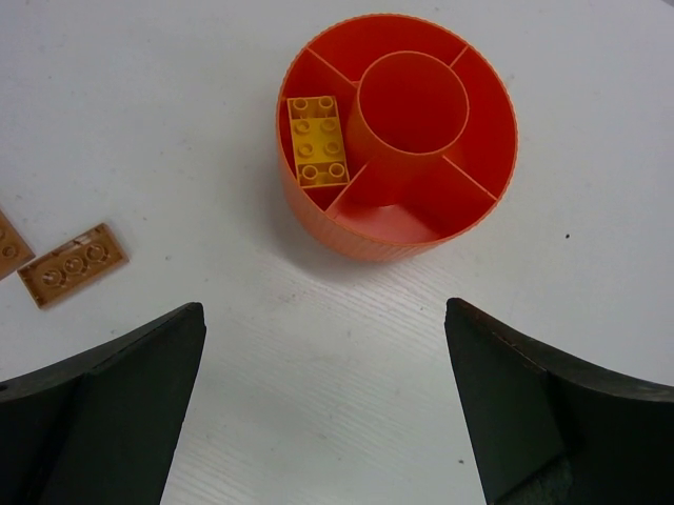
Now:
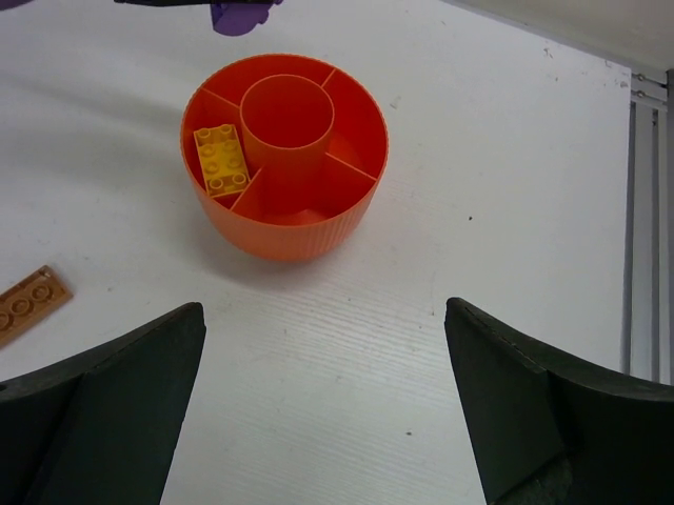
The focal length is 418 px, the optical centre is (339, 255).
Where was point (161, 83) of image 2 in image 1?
[244, 18]
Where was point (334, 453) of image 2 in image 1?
[382, 470]
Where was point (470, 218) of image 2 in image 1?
[567, 236]
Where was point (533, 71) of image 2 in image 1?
out of view
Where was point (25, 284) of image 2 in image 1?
[80, 241]
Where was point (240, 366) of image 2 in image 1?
[297, 364]
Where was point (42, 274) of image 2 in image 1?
[99, 232]
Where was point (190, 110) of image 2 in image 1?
[290, 75]
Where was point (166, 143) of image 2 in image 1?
[243, 95]
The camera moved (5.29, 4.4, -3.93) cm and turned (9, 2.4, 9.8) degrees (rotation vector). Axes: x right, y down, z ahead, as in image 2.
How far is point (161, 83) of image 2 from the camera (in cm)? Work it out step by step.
In image 1: (244, 18)
Lens distortion: small
With the camera's turn undone = (244, 18) rotated by (-9, -2.4, -9.8) degrees = (201, 115)
Shift in x = 201 - 161 = 40 px
Pixels from centre = 201 - 339 = -138 px
Depth = (focal length · move right - pixels from centre · move ahead) / shift = (418 · 5.29 - (-138) · (-3.93)) / 40 = (2211.22 - 542.34) / 40 = 1668.88 / 40 = 41.7 cm
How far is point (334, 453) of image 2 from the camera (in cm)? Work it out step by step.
In image 1: (382, 470)
Lens distortion: small
With the camera's turn undone = (382, 470) rotated by (-9, -2.4, -9.8) degrees = (413, 549)
Shift in y = 549 - 453 = 96 px
Pixels from centre = 549 - 255 = 294 px
Depth = (focal length · move down - pixels from centre · move ahead) / shift = (418 · 4.4 - 294 · (-3.93)) / 96 = (1839.2 - (-1155.42)) / 96 = 2994.62 / 96 = 31.2 cm
